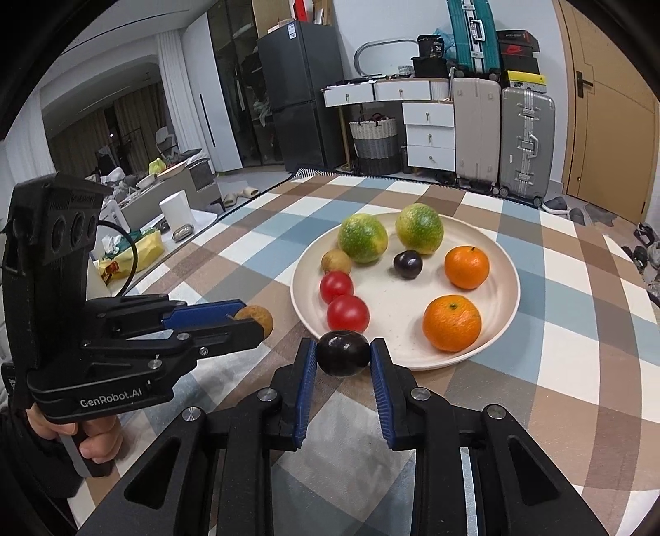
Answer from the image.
How much distance separates the camera from the point at (432, 203) (inches)? -> ~14.0 inches.
How much distance separates the camera from the dark plum located at (342, 354) (inches)? -> ~4.4 inches.
How much distance separates the camera from the point at (521, 285) (inches)? -> ~8.1 inches.
How much distance separates the camera from the point at (340, 139) (inches)? -> ~82.5 inches.
How much distance separates the camera from the point at (512, 192) (inches)? -> ~52.6 inches.
